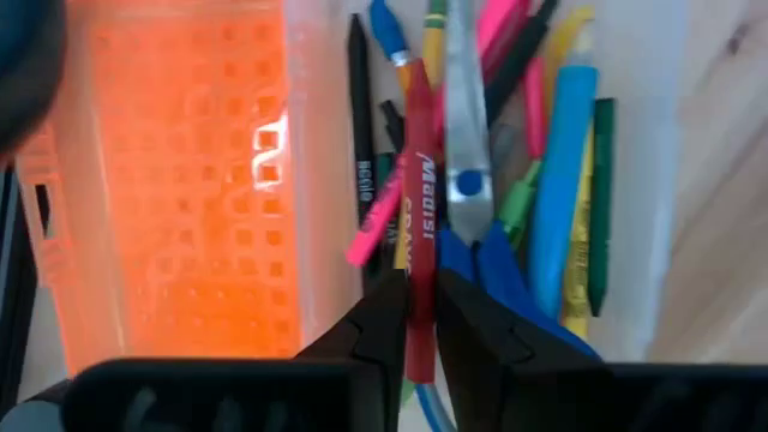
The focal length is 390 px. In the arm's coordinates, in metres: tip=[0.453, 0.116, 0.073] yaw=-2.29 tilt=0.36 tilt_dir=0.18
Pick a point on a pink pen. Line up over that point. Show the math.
Pink pen: pixel (383, 216)
Spot straight below the gripper: (441, 260)
Offset right in the image ≈ -0.025 m
Offset up in the image ≈ 0.014 m
Image right, in the arm's axes = (cos(yaw), sin(yaw)) = (cos(-2.29), sin(-2.29)) = (-0.659, -0.752)
Image up, in the arm's axes = (-sin(yaw), cos(yaw)) = (0.752, -0.659)
Move = offset right × image right + offset up × image up = -0.025 × (-0.659, -0.752) + 0.014 × (0.752, -0.659) = (0.027, 0.010) m
Goal = tip + move = (0.453, 0.116) + (0.027, 0.010) = (0.480, 0.126) m
Length of the move = √(0.027² + 0.010²) = 0.029 m
Lined up before the move (within 0.02 m)? 0.029 ≥ 0.02, so no
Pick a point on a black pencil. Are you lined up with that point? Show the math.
Black pencil: pixel (360, 120)
Spot straight below the gripper: (441, 260)
Offset right in the image ≈ -0.037 m
Offset up in the image ≈ 0.053 m
Image right, in the arm's axes = (cos(yaw), sin(yaw)) = (cos(-2.29), sin(-2.29)) = (-0.659, -0.752)
Image up, in the arm's axes = (-sin(yaw), cos(yaw)) = (0.752, -0.659)
Move = offset right × image right + offset up × image up = -0.037 × (-0.659, -0.752) + 0.053 × (0.752, -0.659) = (0.064, -0.007) m
Goal = tip + move = (0.453, 0.116) + (0.064, -0.007) = (0.517, 0.109) m
Length of the move = √(0.064² + (-0.007)²) = 0.064 m
Lined up (within 0.02 m)? 0.064 ≥ 0.02, so no
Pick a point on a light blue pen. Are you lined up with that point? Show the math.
Light blue pen: pixel (557, 179)
Spot straight below the gripper: (441, 260)
Offset right in the image ≈ 0.039 m
Offset up in the image ≈ 0.029 m
Image right, in the arm's axes = (cos(yaw), sin(yaw)) = (cos(-2.29), sin(-2.29)) = (-0.659, -0.752)
Image up, in the arm's axes = (-sin(yaw), cos(yaw)) = (0.752, -0.659)
Move = offset right × image right + offset up × image up = 0.039 × (-0.659, -0.752) + 0.029 × (0.752, -0.659) = (-0.004, -0.048) m
Goal = tip + move = (0.453, 0.116) + (-0.004, -0.048) = (0.449, 0.068) m
Length of the move = √((-0.004)² + (-0.048)²) = 0.048 m
Lined up (within 0.02 m)? 0.048 ≥ 0.02, so no
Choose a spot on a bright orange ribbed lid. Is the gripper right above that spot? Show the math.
Bright orange ribbed lid: pixel (192, 179)
Spot straight below the gripper: (441, 260)
Offset right in the image ≈ -0.140 m
Offset up in the image ≈ 0.029 m
Image right, in the arm's axes = (cos(yaw), sin(yaw)) = (cos(-2.29), sin(-2.29)) = (-0.659, -0.752)
Image up, in the arm's axes = (-sin(yaw), cos(yaw)) = (0.752, -0.659)
Move = offset right × image right + offset up × image up = -0.140 × (-0.659, -0.752) + 0.029 × (0.752, -0.659) = (0.114, 0.086) m
Goal = tip + move = (0.453, 0.116) + (0.114, 0.086) = (0.567, 0.202) m
Length of the move = √(0.114² + 0.086²) = 0.143 m
Lined up (within 0.02 m)? 0.143 ≥ 0.02, so no
